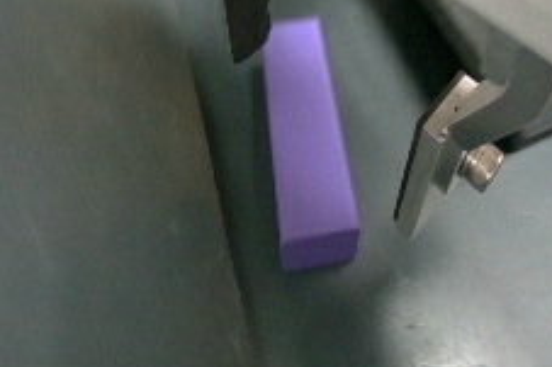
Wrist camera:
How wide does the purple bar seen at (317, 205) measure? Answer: I'd estimate 3.0 centimetres.
